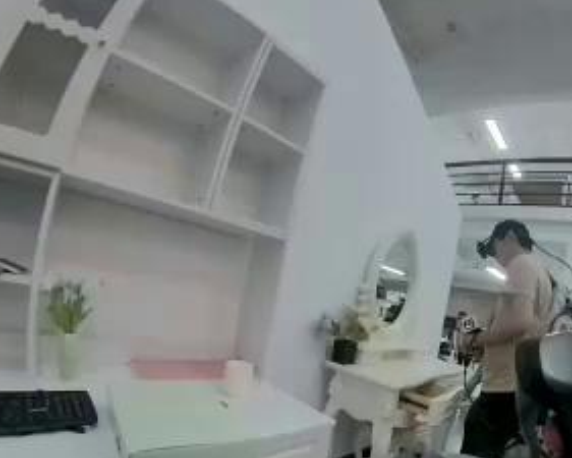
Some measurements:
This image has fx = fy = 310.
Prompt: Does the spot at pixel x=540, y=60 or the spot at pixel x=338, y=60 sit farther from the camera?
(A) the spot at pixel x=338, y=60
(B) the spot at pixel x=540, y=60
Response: (B) the spot at pixel x=540, y=60

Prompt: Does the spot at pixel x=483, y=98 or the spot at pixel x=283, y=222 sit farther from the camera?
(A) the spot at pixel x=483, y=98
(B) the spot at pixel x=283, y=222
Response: (A) the spot at pixel x=483, y=98

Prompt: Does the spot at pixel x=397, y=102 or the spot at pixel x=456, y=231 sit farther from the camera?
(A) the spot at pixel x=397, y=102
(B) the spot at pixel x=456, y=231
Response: (B) the spot at pixel x=456, y=231

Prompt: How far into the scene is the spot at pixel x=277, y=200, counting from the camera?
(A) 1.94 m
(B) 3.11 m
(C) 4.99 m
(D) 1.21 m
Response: (D) 1.21 m

